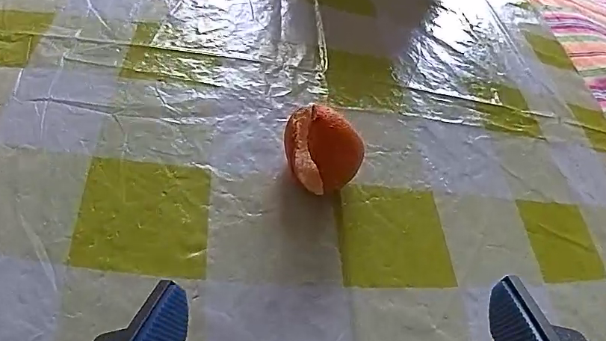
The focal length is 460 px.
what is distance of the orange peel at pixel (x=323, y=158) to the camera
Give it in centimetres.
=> Around 19.6 cm
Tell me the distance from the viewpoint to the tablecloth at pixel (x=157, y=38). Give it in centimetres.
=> Around 25.4 cm
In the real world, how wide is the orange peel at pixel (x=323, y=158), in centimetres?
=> Around 3.9 cm
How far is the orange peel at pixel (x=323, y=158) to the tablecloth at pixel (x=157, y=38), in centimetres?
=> Around 13.9 cm
